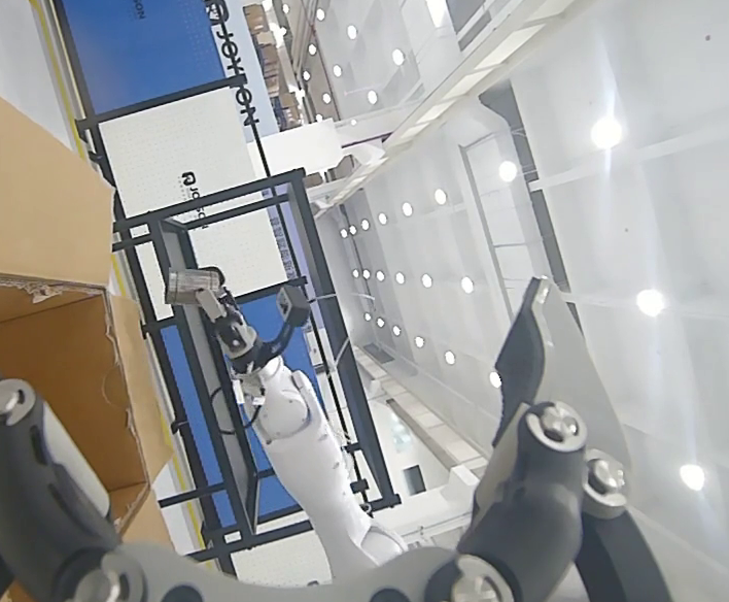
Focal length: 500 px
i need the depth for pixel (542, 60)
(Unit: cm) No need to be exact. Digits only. 536
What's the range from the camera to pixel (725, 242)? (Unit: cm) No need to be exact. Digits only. 460
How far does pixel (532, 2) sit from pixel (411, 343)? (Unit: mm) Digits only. 4521
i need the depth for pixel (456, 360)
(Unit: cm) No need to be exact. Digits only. 708
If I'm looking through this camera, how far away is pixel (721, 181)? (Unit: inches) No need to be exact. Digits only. 178
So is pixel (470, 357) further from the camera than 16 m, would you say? no
